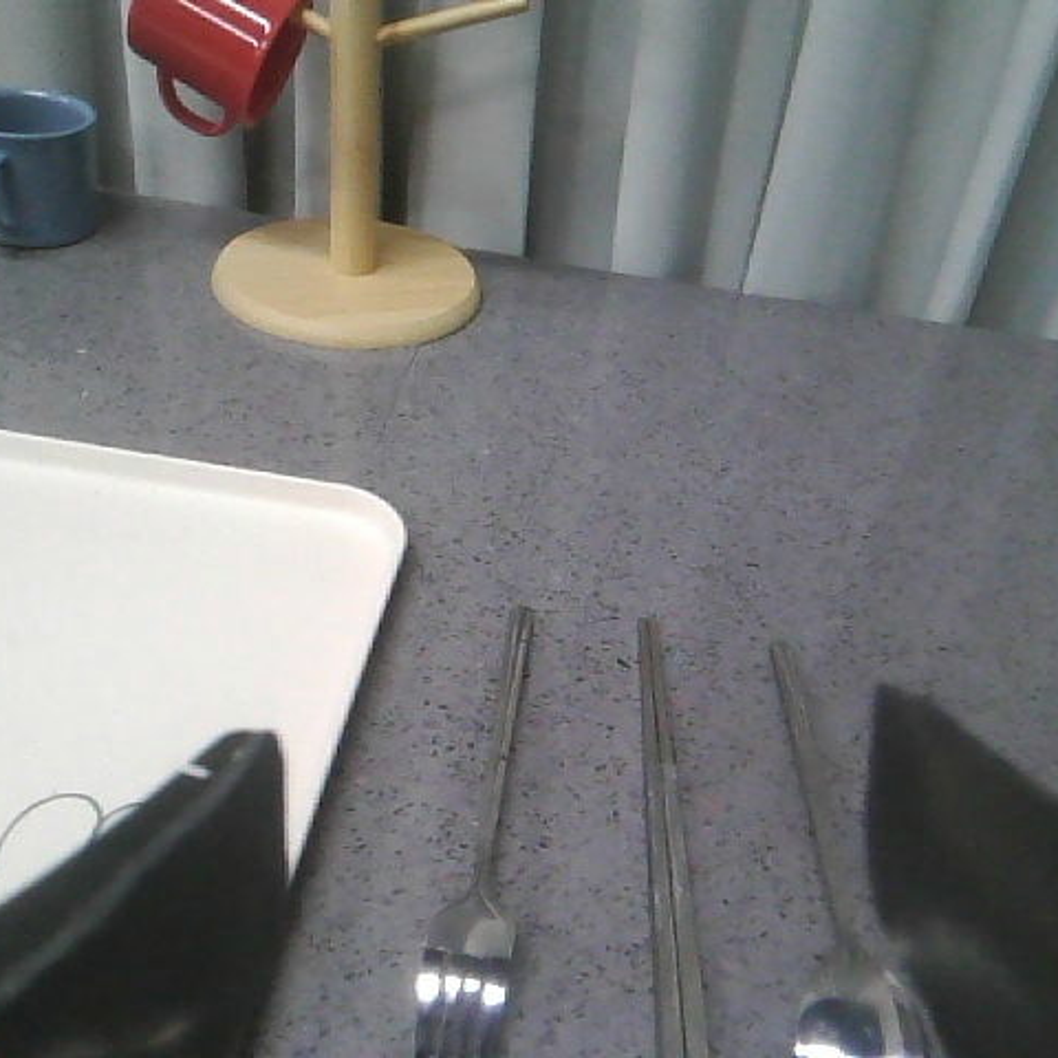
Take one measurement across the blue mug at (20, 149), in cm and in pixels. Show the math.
Physical span ~ 9.0 cm
Endpoints: (19, 90), (23, 246)
Apparent span = sqrt((23 - 19)**2 + (246 - 90)**2) = 156 px
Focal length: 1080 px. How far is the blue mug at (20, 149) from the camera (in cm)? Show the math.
Distance = focal length * physical span / apparent span = 1080 * 9.0 / 156 = 62.3 cm
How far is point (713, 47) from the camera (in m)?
0.624
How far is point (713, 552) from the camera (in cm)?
47.0
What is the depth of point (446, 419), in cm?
52.8
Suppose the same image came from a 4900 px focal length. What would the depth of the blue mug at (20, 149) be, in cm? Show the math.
Distance = focal length * physical span / apparent span = 4900 * 9.0 / 156 = 282.7 cm
